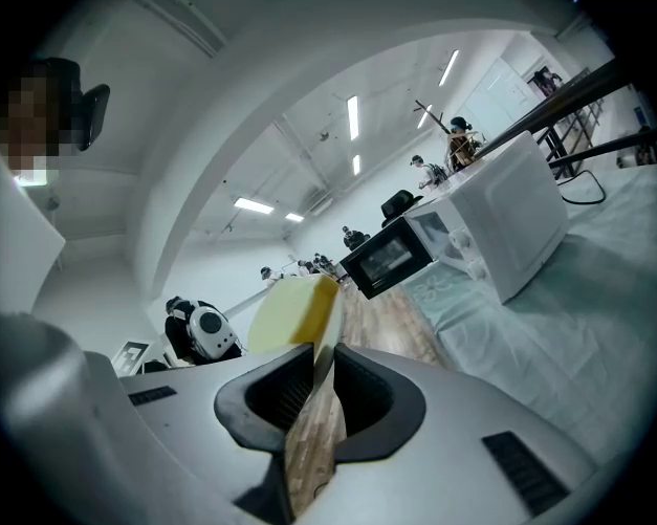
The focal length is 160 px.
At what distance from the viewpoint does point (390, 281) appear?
2.258 ft

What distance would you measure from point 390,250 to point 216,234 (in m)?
3.945

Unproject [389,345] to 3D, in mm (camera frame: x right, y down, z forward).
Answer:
(601, 815, 1406)

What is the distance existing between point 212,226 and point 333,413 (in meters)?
4.072

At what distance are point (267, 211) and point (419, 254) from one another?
3.656 meters

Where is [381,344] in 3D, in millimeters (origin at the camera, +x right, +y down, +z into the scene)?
(556, 846, 1494)

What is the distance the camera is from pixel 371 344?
1607 millimetres

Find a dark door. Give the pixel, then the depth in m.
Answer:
(392, 259), 0.673 m

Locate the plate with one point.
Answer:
(291, 314)

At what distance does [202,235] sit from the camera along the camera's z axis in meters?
2.939

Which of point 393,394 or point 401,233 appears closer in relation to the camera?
point 393,394

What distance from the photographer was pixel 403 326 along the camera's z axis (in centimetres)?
150.4

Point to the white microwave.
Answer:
[498,217]

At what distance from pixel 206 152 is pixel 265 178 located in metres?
2.655

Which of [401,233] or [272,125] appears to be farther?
[272,125]

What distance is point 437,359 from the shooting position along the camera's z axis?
2.961ft

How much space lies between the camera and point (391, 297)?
2286 mm

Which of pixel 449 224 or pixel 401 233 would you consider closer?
pixel 449 224

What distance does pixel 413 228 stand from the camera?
597 millimetres

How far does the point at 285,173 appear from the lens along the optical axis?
359.9 cm
